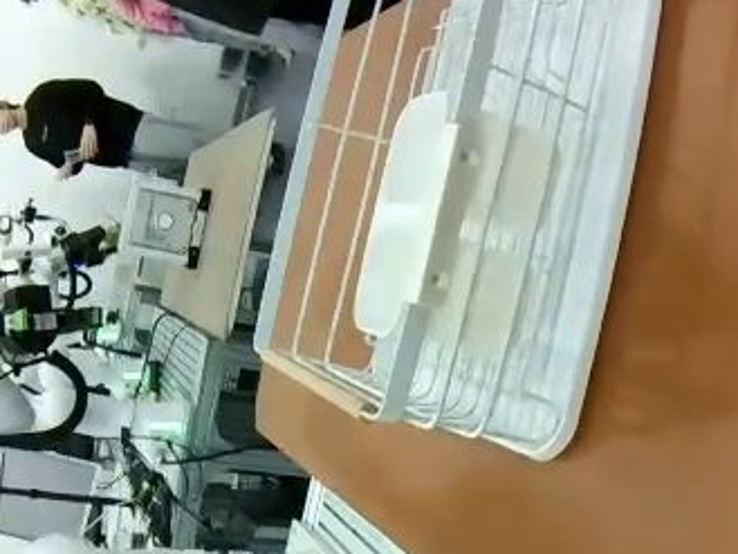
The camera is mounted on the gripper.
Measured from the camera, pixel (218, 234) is 92.1 inches away.
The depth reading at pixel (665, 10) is 21.7 inches.
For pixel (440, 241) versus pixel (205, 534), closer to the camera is pixel (440, 241).
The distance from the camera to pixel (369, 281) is 21.5 inches.
